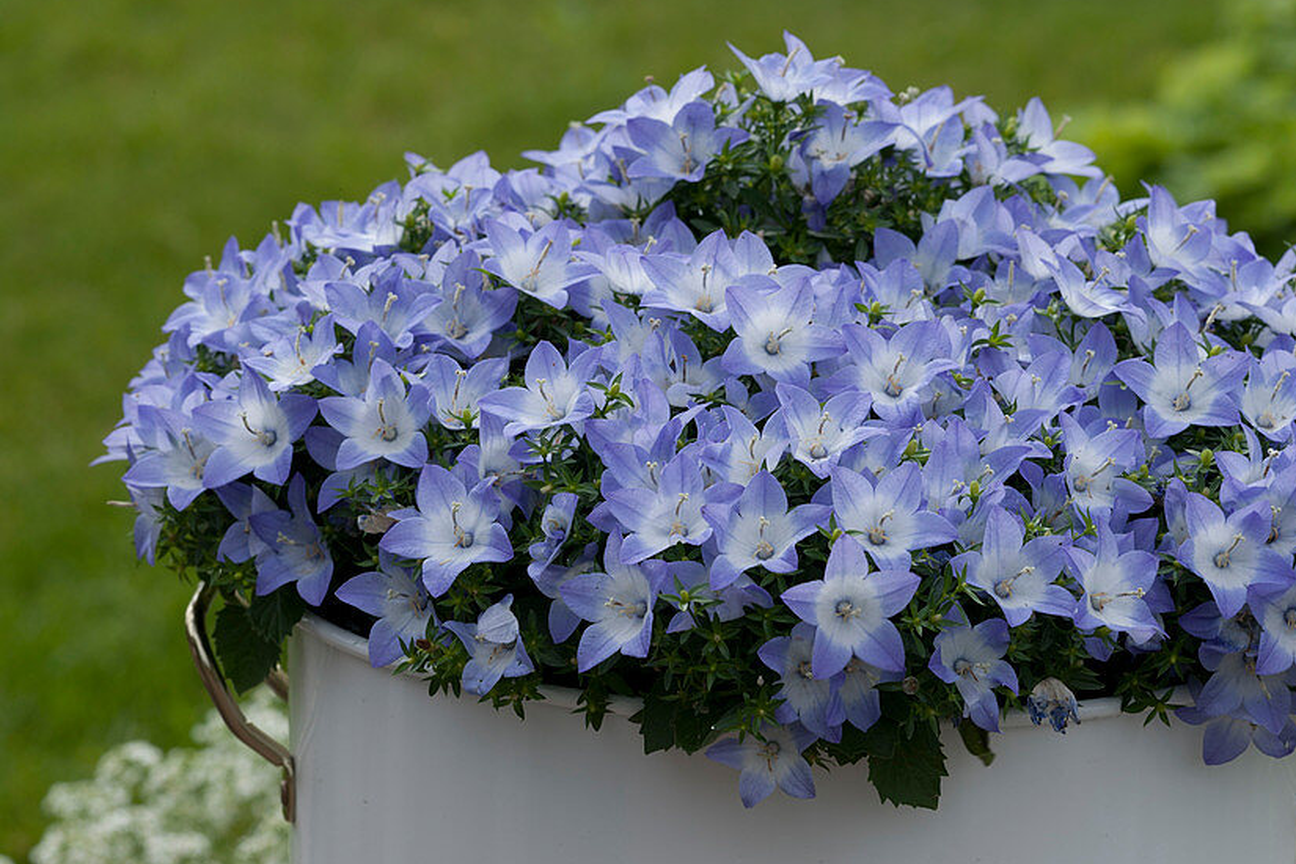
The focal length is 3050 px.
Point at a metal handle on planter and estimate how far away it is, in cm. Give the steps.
Pixel: (230, 704)
Edge pixels: (187, 605), (292, 820)
Size in pixels = sqrt((292 - 187)^2 + (820 - 605)^2) = 239 px
Physical size ≈ 8.8 cm
Distance = focal length * physical size / size in pixels = 3050 * 8.8 / 239 = 112.3 cm
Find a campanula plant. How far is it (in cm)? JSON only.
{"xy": [825, 442], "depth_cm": 98.1}
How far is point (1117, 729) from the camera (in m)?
1.02
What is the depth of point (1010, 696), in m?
0.98
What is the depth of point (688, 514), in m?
0.96
